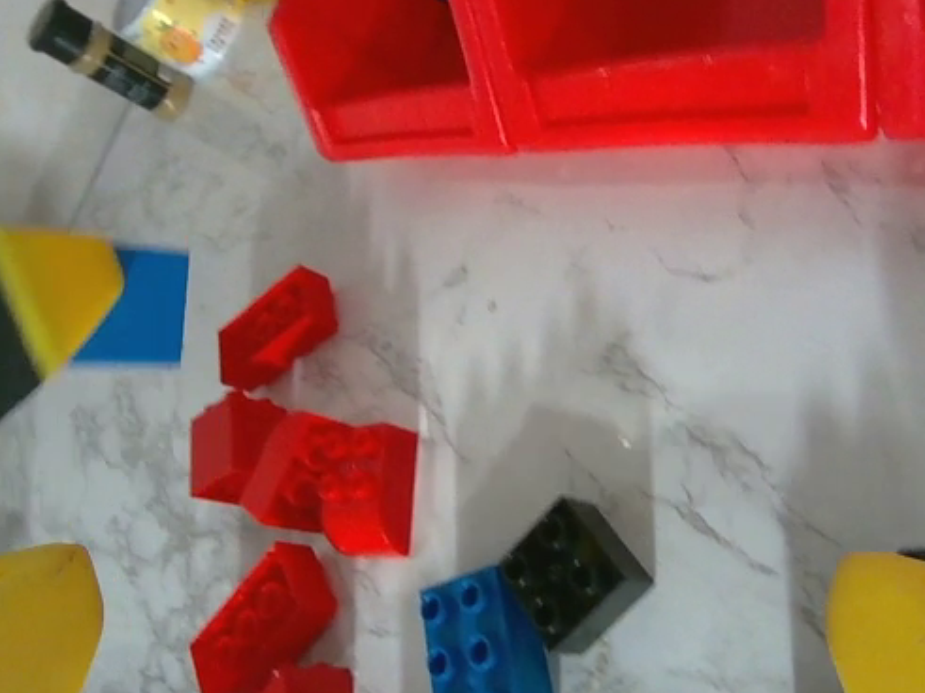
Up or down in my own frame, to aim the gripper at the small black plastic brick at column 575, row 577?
down
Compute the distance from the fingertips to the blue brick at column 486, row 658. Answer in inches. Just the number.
5.6
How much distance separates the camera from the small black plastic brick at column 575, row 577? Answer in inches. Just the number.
8.1
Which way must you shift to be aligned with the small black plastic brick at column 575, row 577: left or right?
right
